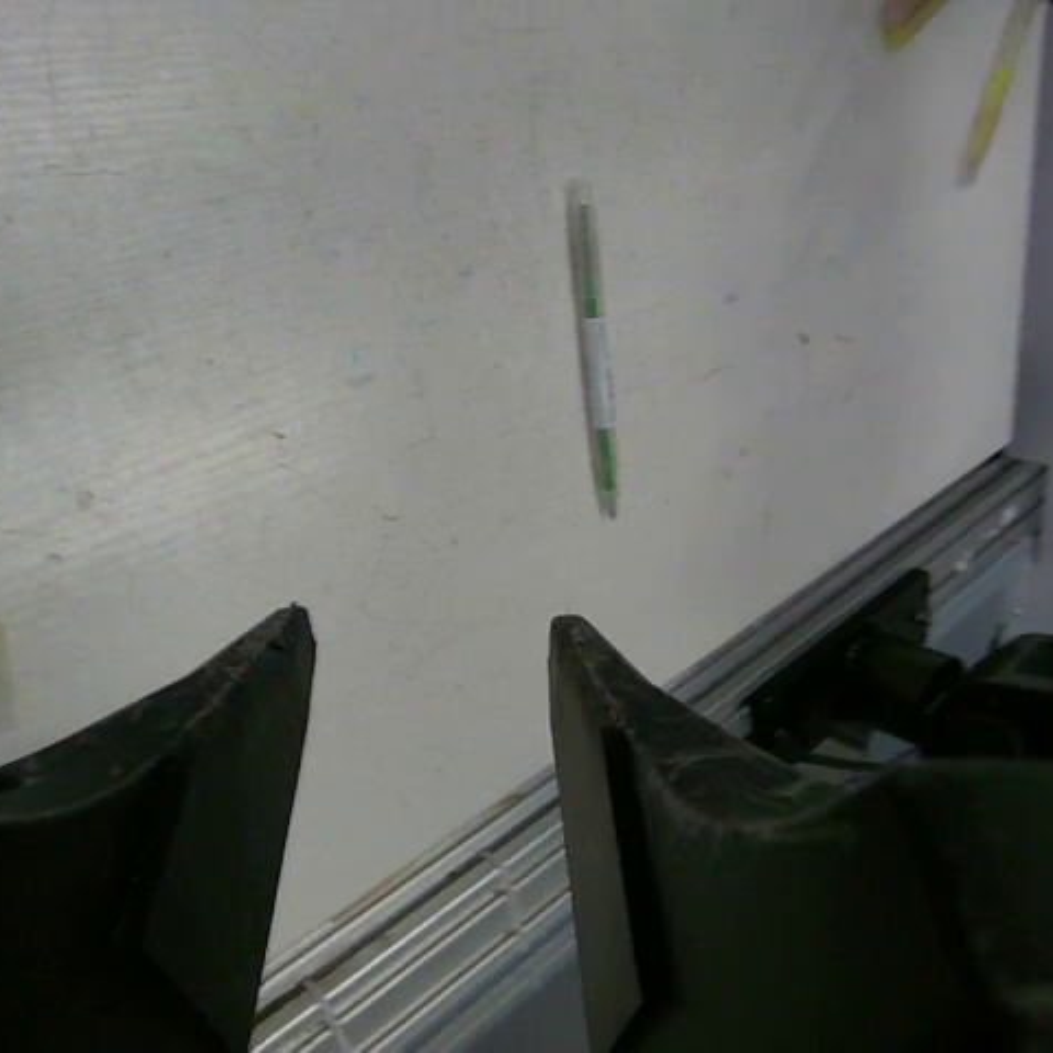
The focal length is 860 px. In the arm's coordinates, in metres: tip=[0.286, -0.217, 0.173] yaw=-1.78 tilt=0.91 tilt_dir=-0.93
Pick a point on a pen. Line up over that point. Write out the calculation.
Pen: at (599, 395)
Going straight down, the gripper lands at: (122, 493)
Gap right in the image ≈ 0.201 m
Gap up in the image ≈ 0.019 m
Image right, in the arm's axes = (cos(yaw), sin(yaw)) = (cos(-1.78), sin(-1.78)) = (-0.208, -0.978)
Image up, in the arm's axes = (-sin(yaw), cos(yaw)) = (0.978, -0.208)
Move = gap right × image right + gap up × image up = 0.201 × (-0.208, -0.978) + 0.019 × (0.978, -0.208) = (-0.023, -0.201) m
New position = tip + move = (0.286, -0.217) + (-0.023, -0.201) = (0.263, -0.418) m
Distance to move = √((-0.023)² + (-0.201)²) = 0.202 m
Already lined up (within 0.02 m)? 0.202 ≥ 0.02, so no
